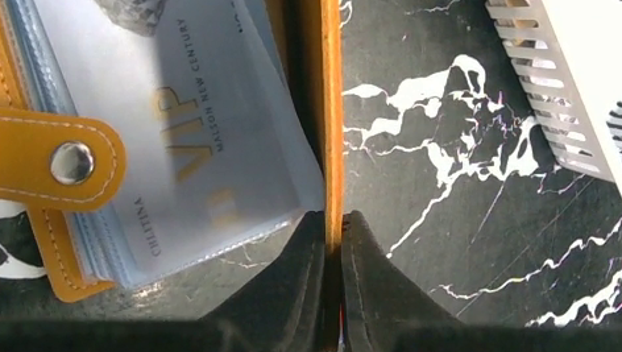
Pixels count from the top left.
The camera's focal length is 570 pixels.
does the spot at pixel (360, 315) sit closer to the lens than the spot at pixel (8, 127) does
(yes/no)
Answer:
Yes
I'd like to know which is nearer the camera: the spot at pixel (376, 119) or the spot at pixel (240, 57).
Answer:
The spot at pixel (240, 57)
Does the gap between the lens and the spot at pixel (584, 218) exceed 0.2 m? (yes/no)
Answer:
Yes
Camera-to-spot at pixel (50, 286) range?
Answer:
About 0.165 m
Find the distance between the spot at pixel (125, 27) and the camera.
Answer:
About 0.142 m
